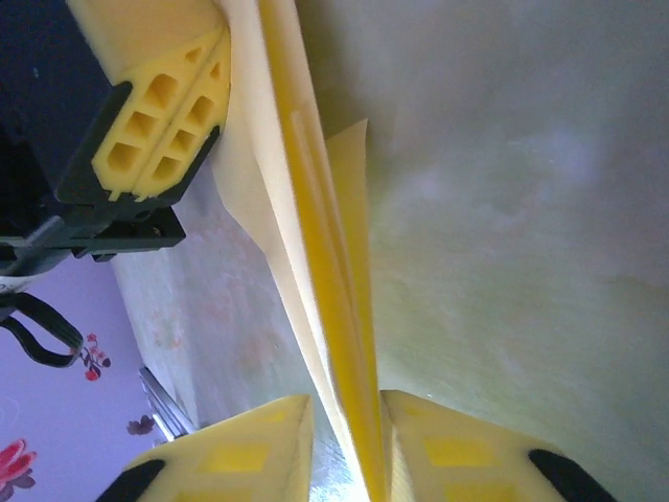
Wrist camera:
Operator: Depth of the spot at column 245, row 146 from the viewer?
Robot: 134 mm
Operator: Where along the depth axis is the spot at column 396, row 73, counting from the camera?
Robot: 82 mm
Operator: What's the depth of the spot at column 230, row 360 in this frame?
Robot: 231 mm
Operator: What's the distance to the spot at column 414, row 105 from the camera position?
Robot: 81 mm
